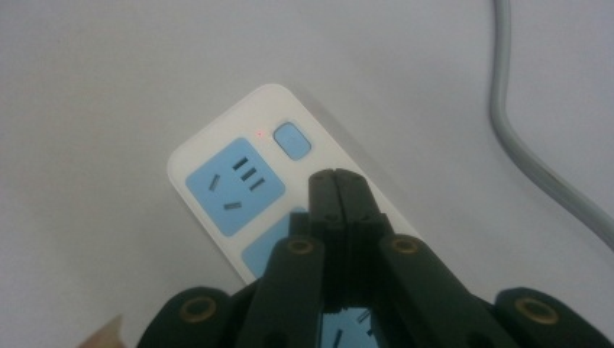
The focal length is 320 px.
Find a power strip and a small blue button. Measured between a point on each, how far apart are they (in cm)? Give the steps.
Power strip: pixel (242, 167), depth ≈ 14.3 cm
Small blue button: pixel (290, 139), depth ≈ 14.5 cm
Gap in the image plane ≈ 2.5 cm
Depth gap = 14.5 - 14.3 = 0.2 cm
Total distance = √(gap in the image plane² + depth gap²) = √(2.5² + 0.2²) = 2.5 cm
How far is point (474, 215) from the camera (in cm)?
16.6
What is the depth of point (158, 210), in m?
0.167
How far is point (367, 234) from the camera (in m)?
0.083
